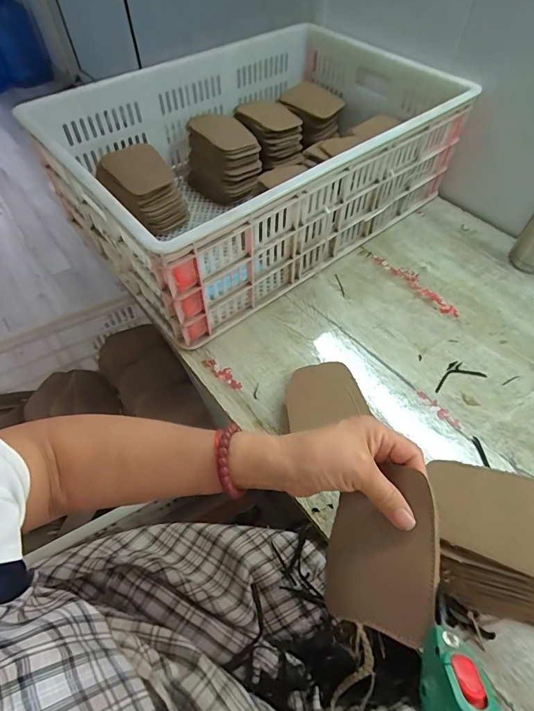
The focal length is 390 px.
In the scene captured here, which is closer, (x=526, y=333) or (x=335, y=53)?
(x=526, y=333)

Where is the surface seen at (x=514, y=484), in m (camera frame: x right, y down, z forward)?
(0.233, 0.121, 0.366)

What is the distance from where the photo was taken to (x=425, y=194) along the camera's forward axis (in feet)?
2.506

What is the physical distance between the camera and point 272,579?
1.293 ft

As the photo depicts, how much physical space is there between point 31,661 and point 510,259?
798mm

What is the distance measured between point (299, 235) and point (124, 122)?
43.4 cm

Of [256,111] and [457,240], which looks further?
[256,111]

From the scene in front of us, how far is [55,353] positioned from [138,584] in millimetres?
632

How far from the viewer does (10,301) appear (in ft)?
5.425

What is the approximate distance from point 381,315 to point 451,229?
273 mm

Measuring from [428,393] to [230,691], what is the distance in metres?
0.390

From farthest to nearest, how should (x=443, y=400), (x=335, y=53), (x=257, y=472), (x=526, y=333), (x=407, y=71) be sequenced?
(x=335, y=53) > (x=407, y=71) > (x=526, y=333) > (x=443, y=400) > (x=257, y=472)

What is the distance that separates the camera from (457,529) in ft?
1.142

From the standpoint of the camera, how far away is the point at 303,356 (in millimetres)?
560

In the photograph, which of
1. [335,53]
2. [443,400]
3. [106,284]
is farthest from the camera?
[106,284]

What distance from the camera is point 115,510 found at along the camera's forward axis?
0.572 m

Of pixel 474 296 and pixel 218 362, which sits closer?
pixel 218 362

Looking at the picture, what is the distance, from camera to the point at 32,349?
0.821 m

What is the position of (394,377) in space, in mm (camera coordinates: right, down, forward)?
(176, 30, 537)

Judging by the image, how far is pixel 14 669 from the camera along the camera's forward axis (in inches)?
7.06

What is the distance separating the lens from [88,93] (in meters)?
0.646

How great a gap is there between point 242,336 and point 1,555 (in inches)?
16.08

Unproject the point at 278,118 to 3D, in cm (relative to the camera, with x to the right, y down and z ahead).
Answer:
(2.5, -51.9, 86.0)
